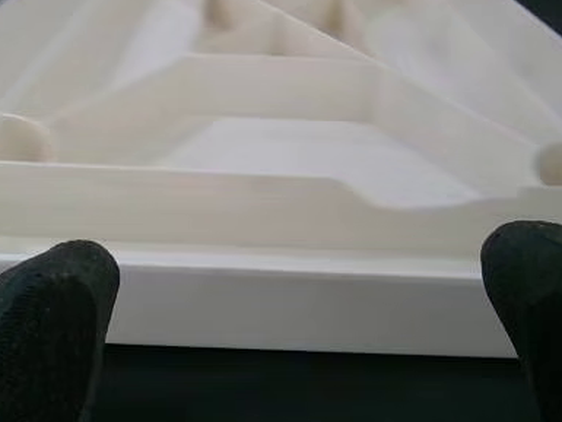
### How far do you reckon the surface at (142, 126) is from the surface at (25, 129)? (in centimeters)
Approximately 6 centimetres

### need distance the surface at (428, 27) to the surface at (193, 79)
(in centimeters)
Approximately 22 centimetres

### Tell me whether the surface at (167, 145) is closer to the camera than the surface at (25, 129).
No

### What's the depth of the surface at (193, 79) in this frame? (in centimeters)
Approximately 30 centimetres

